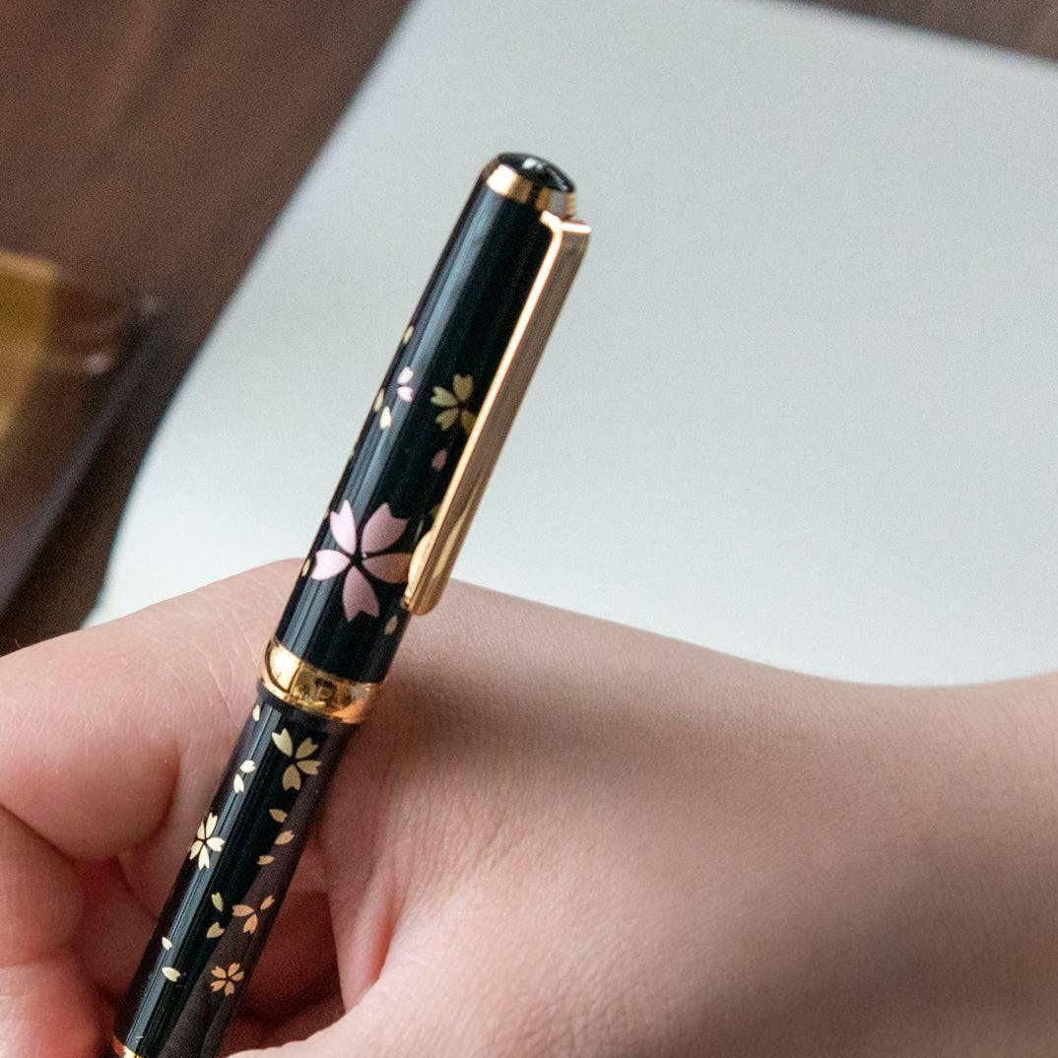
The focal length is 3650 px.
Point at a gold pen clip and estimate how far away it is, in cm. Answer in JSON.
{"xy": [495, 413], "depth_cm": 33.6}
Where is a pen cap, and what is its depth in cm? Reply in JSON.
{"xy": [437, 423], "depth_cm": 33.5}
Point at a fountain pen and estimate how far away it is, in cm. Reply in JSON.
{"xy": [331, 657], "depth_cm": 34.6}
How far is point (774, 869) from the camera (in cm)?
35.3
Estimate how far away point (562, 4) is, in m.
0.54
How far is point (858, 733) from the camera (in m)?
0.37
